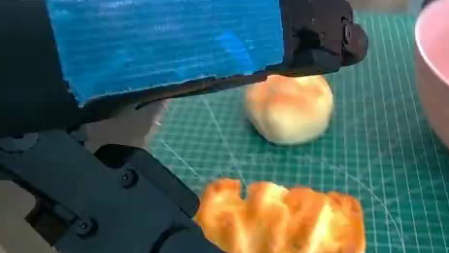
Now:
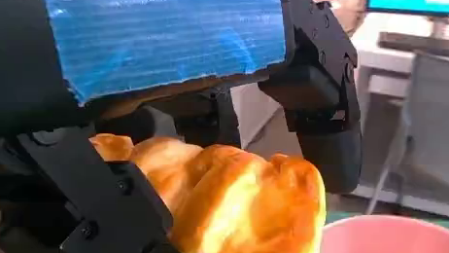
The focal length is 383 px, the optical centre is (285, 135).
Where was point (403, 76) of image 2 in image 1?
out of view
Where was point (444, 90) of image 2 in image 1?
out of view
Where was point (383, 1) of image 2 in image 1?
out of view
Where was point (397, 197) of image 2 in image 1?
out of view
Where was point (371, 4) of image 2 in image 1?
out of view
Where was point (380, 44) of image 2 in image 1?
out of view
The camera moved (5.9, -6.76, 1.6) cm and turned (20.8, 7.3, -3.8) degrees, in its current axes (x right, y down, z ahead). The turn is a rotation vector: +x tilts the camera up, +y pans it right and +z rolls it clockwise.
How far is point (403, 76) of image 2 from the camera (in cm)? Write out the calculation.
Match in image 1: out of view, so can't triangulate
Depth by eye ≈ 129.6 cm
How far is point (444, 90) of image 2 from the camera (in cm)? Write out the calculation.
Match in image 1: out of view, so can't triangulate
Depth by eye ≈ 110.3 cm
